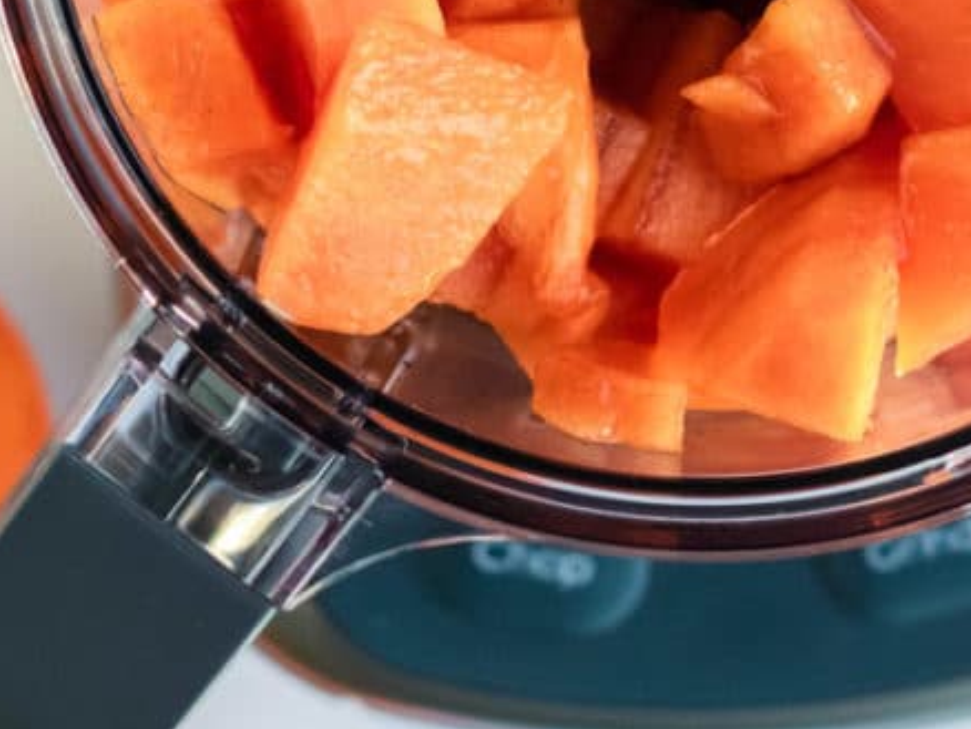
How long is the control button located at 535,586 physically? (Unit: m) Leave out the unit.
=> 0.025
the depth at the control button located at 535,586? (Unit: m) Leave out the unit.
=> 0.364
